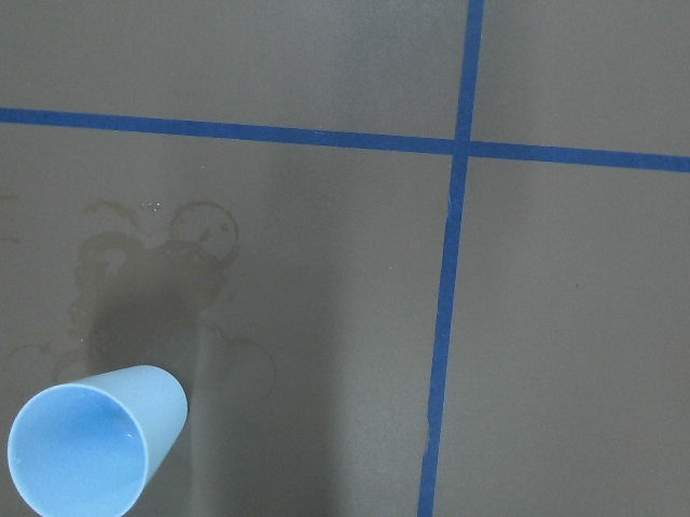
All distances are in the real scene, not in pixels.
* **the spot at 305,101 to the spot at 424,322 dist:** 166 mm
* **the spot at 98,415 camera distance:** 320 mm
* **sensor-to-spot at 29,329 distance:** 345 mm
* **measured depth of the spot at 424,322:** 330 mm
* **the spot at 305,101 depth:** 328 mm
